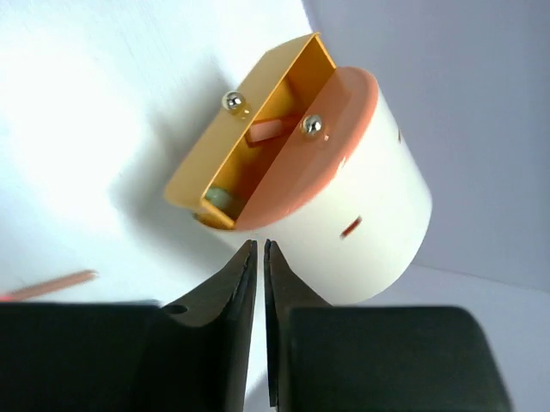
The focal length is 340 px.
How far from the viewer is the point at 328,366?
3.0 cm

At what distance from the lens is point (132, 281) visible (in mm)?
416

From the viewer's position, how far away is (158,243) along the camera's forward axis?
43.3cm

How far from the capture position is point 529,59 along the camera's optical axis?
1.345 feet

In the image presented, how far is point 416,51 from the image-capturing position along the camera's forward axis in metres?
0.494

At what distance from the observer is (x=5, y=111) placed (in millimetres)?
325

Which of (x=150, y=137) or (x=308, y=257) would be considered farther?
(x=150, y=137)

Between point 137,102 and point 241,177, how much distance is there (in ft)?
0.519

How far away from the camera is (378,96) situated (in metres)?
0.300

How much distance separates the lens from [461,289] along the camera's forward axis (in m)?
0.632

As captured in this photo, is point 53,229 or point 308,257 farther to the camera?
point 53,229

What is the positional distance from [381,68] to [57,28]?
44.9 centimetres

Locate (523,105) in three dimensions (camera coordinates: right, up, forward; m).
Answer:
(0.327, 0.140, 0.438)

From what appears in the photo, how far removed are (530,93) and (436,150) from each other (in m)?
0.152

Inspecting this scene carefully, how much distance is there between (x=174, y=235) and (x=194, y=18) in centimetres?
28.8

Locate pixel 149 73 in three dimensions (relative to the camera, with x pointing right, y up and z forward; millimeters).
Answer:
(-153, 168, 408)

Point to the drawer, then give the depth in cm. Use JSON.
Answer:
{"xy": [248, 145], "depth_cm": 38.8}

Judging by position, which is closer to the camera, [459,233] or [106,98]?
[106,98]
